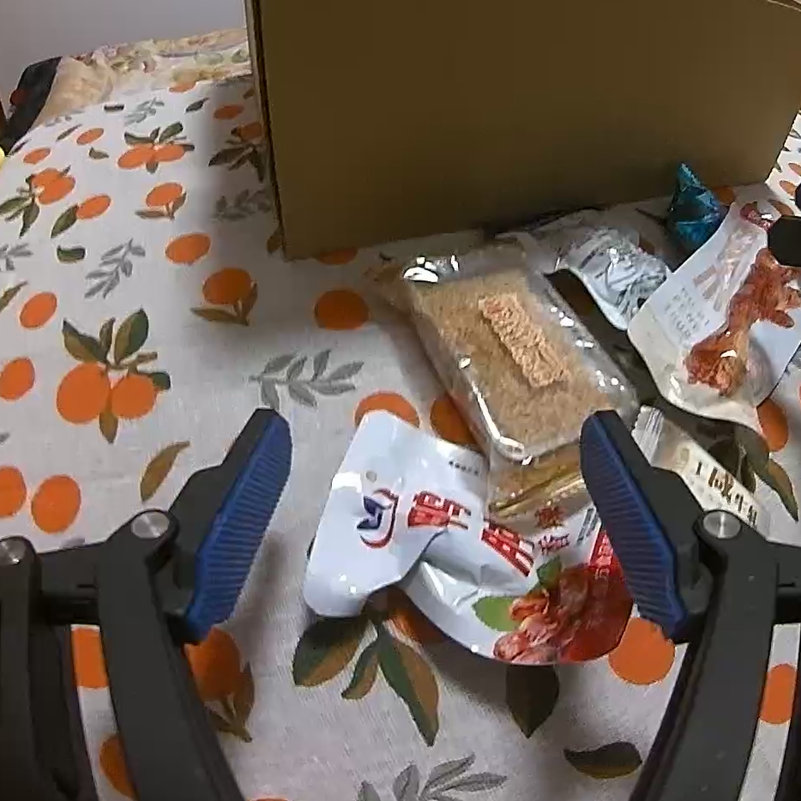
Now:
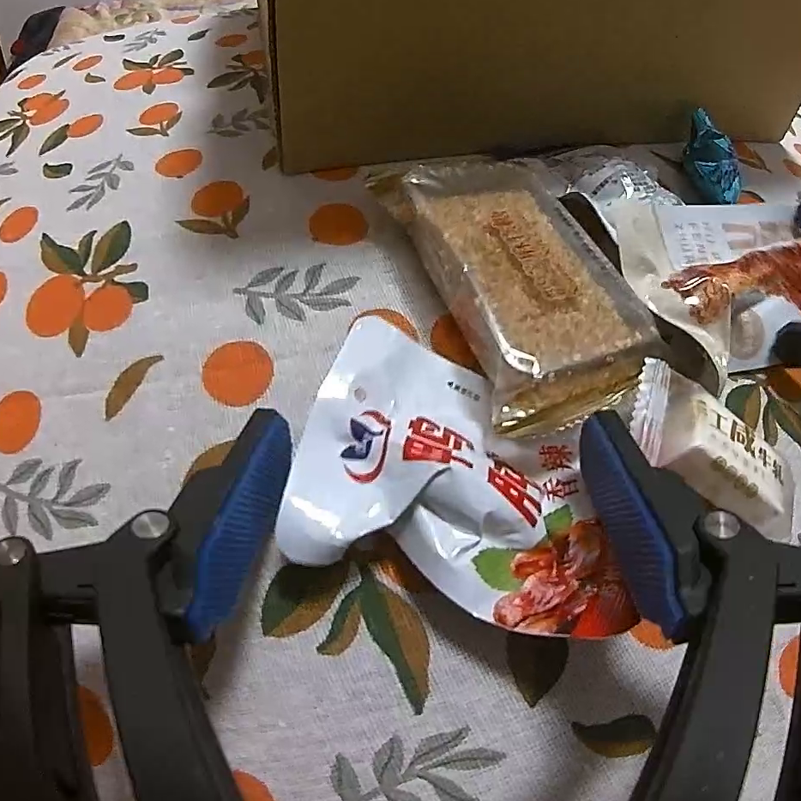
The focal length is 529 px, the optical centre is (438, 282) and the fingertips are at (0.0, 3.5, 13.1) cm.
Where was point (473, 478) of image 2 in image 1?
[468, 538]
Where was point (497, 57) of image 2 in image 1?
[485, 140]
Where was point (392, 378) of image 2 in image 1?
[398, 461]
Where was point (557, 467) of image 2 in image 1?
[551, 526]
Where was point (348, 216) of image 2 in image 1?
[350, 301]
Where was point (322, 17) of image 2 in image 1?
[315, 116]
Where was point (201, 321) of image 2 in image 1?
[221, 409]
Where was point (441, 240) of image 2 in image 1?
[437, 335]
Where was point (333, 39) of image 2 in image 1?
[326, 135]
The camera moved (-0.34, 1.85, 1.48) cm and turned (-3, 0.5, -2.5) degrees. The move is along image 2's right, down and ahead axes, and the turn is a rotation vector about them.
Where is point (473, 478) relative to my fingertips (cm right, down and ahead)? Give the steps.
Same point in image 1: (468, 538)
Lens distortion: too large to triangulate
Depth by eye: about 10.7 cm
Right of the camera: about 0.7 cm
Down from the camera: about 4.2 cm
From the fingertips = (right, down, depth) - fingertips = (0.7, 4.2, 10.7) - (0.0, 3.5, 13.1) = (0.7, 0.7, -2.4) cm
Between the fingers? yes
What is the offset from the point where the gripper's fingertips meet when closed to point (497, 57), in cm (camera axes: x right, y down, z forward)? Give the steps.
Same point in image 1: (485, 140)
Lens distortion: too large to triangulate
Depth by eye: about 18.2 cm
Right of the camera: about 2.2 cm
Down from the camera: about -8.3 cm
From the fingertips = (right, down, depth) - fingertips = (2.2, -8.3, 18.2) - (0.0, 3.5, 13.1) = (2.2, -11.8, 5.1) cm
Between the fingers? no
